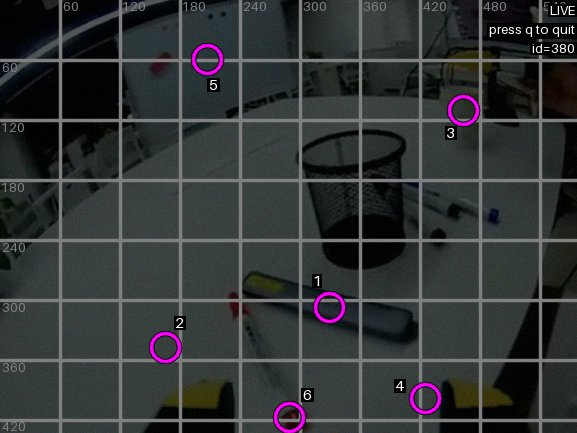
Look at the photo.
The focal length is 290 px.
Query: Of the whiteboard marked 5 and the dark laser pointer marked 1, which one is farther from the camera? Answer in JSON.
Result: {"answer": "whiteboard"}
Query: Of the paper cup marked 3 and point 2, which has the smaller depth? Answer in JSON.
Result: {"answer": "point 2"}
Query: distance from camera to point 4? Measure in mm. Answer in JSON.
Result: {"answer_mm": 130}
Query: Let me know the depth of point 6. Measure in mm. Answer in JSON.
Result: {"answer_mm": 137}
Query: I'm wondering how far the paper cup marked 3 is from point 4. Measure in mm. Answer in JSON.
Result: {"answer_mm": 416}
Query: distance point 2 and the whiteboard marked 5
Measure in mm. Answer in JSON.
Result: {"answer_mm": 1384}
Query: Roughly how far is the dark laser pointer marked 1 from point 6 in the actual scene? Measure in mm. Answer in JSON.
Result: {"answer_mm": 87}
